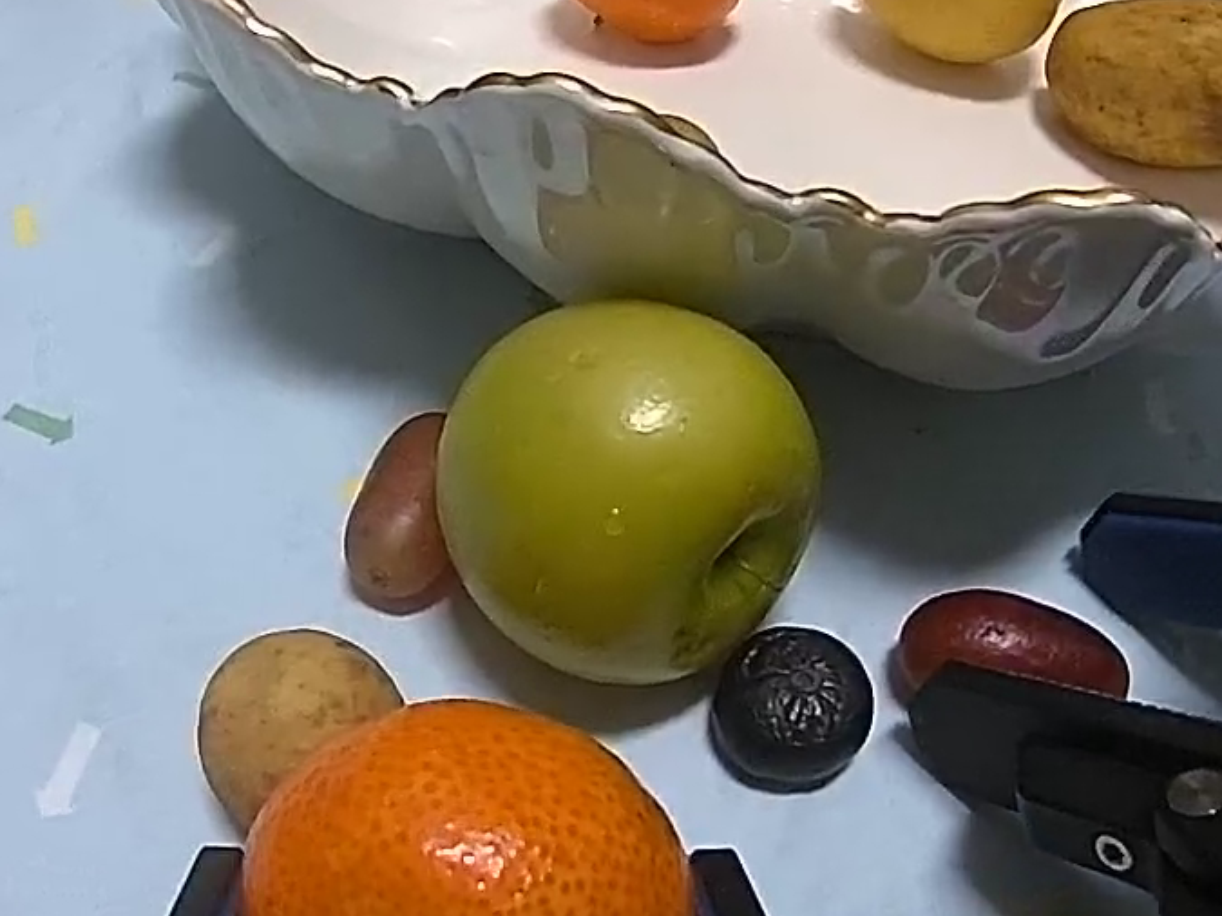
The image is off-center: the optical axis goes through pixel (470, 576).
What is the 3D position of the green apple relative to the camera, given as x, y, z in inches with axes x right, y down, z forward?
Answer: (0.7, -0.6, 4.8)
